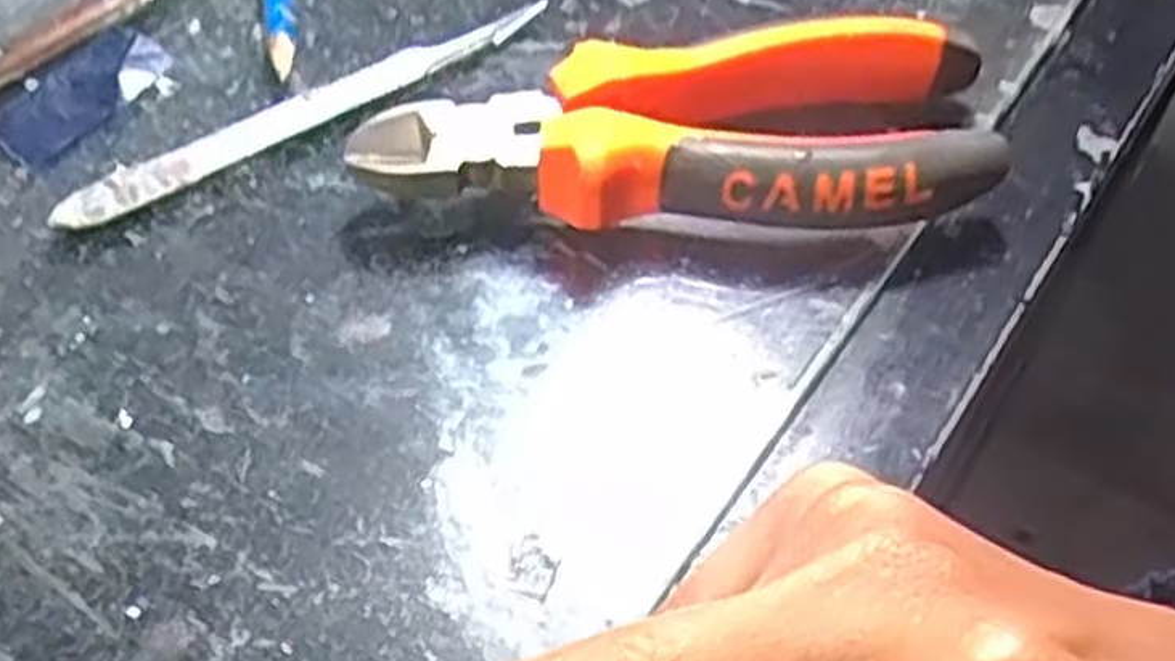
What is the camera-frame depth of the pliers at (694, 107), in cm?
28.7
